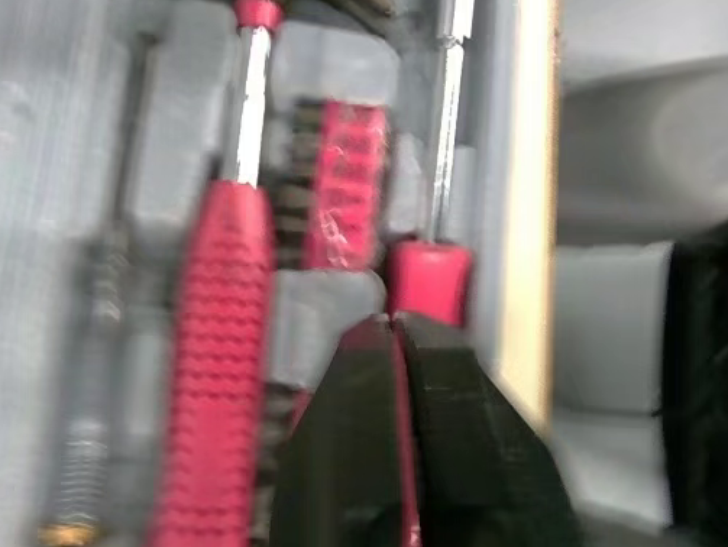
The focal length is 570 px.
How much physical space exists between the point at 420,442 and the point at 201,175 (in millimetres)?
106

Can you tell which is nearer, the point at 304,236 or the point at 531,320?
the point at 304,236

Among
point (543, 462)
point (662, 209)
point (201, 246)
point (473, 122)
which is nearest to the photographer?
point (543, 462)

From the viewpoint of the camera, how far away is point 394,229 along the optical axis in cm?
15.6

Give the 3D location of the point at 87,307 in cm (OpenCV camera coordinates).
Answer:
(-6.8, 0.8, 13.8)

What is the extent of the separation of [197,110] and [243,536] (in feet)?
0.355

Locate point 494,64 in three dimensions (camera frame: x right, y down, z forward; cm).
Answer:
(3.8, -6.1, 16.9)

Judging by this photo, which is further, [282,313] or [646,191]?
[646,191]

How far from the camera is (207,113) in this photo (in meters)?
0.150

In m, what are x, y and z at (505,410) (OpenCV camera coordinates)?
(0.017, 0.016, 0.067)

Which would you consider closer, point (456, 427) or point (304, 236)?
point (456, 427)

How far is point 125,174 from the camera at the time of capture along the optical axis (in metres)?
0.144

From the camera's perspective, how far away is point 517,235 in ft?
0.578

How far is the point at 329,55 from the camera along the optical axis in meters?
0.158

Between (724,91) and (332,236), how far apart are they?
232mm

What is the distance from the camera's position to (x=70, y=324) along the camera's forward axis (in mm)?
135

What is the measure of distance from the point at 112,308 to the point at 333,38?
0.094 meters

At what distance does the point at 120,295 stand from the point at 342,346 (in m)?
0.085

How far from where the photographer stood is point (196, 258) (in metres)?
0.141

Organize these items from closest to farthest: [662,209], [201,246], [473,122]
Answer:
[201,246]
[473,122]
[662,209]

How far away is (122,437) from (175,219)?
2.20 inches

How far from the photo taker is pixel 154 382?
139 millimetres

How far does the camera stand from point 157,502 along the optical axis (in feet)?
0.434
